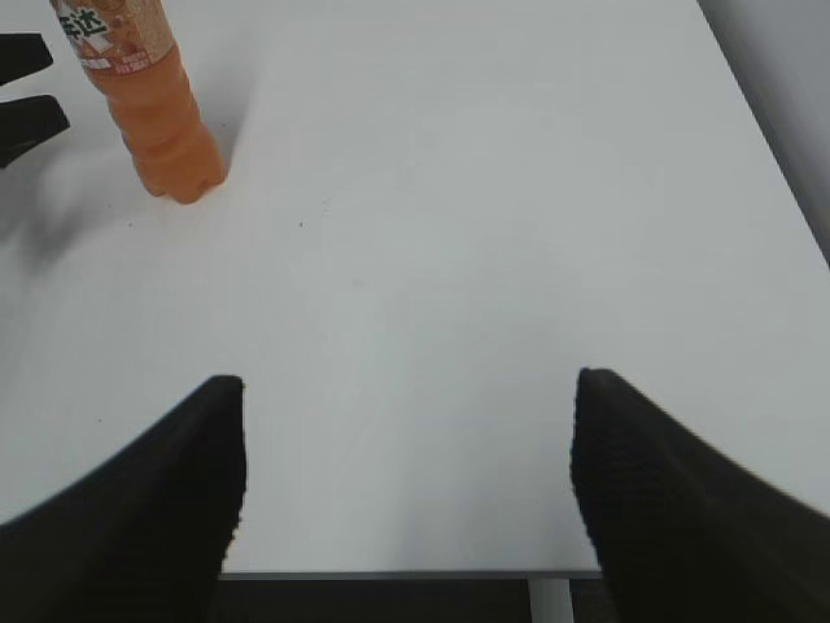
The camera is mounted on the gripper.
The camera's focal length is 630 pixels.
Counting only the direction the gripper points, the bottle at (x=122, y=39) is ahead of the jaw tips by 316 millimeters.
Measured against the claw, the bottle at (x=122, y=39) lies left.
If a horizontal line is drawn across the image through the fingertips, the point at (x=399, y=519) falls below it.
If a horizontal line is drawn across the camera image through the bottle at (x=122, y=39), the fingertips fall below it.
